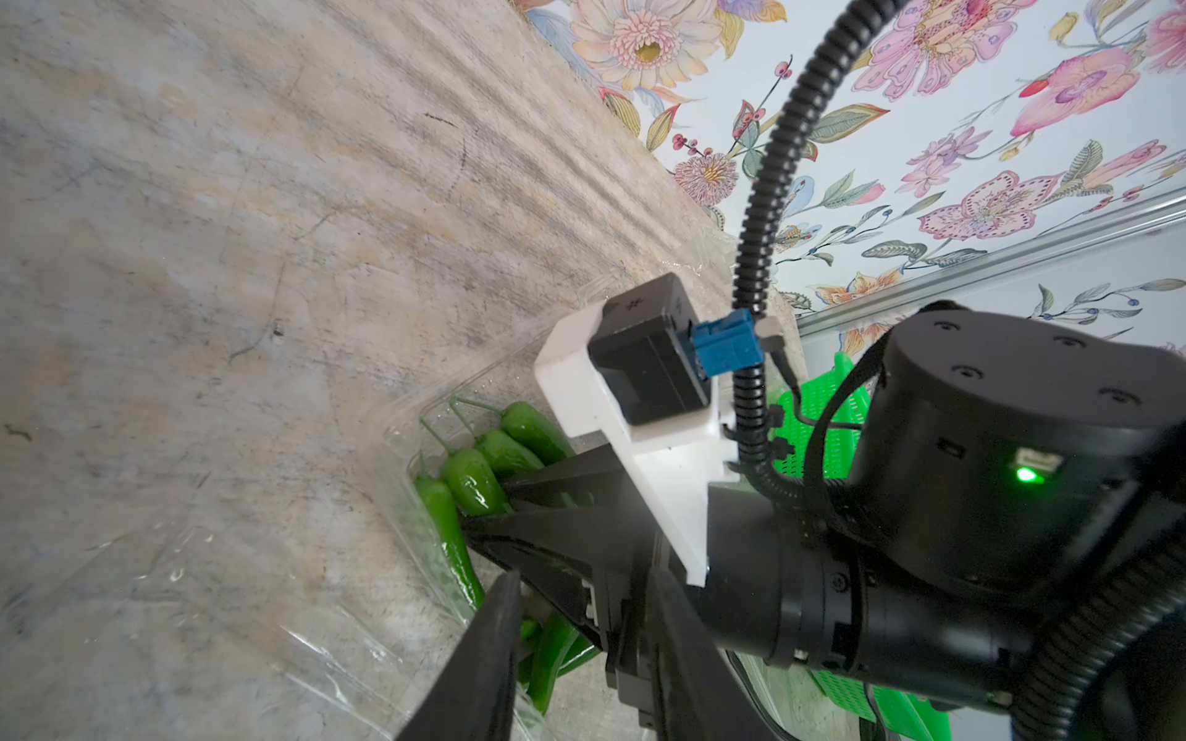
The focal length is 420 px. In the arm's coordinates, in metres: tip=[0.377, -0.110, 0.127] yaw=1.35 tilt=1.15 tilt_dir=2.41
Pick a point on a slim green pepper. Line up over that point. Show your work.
Slim green pepper: at (434, 492)
Going straight down, the gripper lands at: (372, 588)
Offset right in the picture ≈ 0.012 m
Offset up in the picture ≈ 0.035 m
Picture right, in the arm's axes = (cos(yaw), sin(yaw)) = (cos(1.35), sin(1.35)) = (0.219, 0.976)
Picture up, in the arm's axes = (-sin(yaw), cos(yaw)) = (-0.976, 0.219)
Move = offset right × picture right + offset up × picture up = 0.012 × (0.219, 0.976) + 0.035 × (-0.976, 0.219) = (-0.032, 0.019) m
Target = tip + move = (0.377, -0.110) + (-0.032, 0.019) = (0.345, -0.091) m
Distance to move = √((-0.032)² + 0.019²) = 0.037 m
Lined up before the move (within 0.02 m)? 0.037 ≥ 0.02, so no
